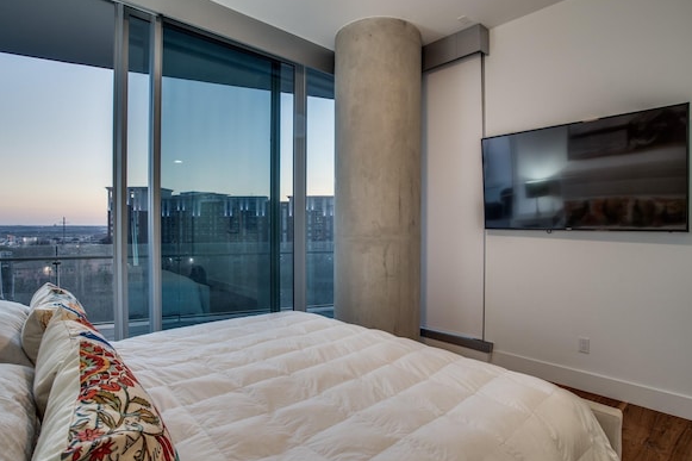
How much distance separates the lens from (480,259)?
3.29m

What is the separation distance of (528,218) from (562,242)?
30cm

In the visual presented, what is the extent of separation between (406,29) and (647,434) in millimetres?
3314

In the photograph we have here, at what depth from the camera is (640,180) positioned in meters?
2.38

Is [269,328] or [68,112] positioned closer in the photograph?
[269,328]

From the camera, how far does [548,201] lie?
2807 millimetres

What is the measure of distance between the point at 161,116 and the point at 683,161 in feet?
11.3

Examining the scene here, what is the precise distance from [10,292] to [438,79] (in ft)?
12.3

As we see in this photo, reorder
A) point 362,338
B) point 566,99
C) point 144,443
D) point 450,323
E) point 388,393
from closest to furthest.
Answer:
point 144,443
point 388,393
point 362,338
point 566,99
point 450,323

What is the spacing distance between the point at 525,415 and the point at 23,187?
113 inches

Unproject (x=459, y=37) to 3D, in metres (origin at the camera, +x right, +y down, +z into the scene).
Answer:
(1.01, -1.72, 3.28)

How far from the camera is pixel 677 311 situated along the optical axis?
2352 mm

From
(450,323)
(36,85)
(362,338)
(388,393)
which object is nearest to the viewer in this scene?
(388,393)

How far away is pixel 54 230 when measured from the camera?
7.80ft

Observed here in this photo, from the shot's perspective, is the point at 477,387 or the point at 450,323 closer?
the point at 477,387

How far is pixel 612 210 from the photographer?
2500 millimetres

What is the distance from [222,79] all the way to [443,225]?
7.82 feet

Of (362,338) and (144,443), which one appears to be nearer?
(144,443)

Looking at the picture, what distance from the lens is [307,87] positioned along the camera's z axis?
3664mm

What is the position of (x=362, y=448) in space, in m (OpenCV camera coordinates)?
(0.04, 0.57, 0.96)

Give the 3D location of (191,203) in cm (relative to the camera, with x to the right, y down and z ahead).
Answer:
(-123, -22, 290)

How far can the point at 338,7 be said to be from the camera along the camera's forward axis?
9.69 ft

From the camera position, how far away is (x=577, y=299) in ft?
9.03
